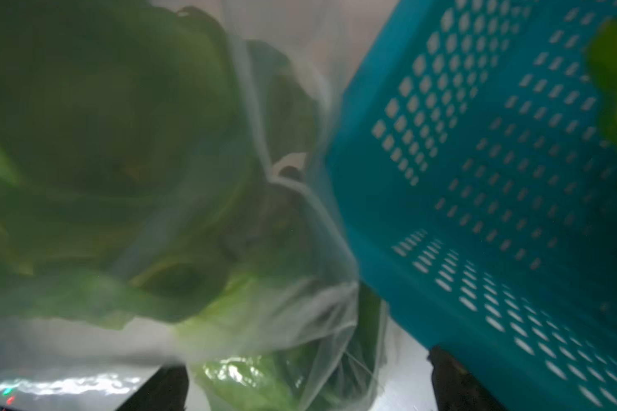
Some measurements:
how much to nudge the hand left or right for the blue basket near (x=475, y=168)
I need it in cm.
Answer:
Right 11.3 cm
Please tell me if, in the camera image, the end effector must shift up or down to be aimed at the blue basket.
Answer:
Up
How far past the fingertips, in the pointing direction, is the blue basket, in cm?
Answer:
11.9 cm
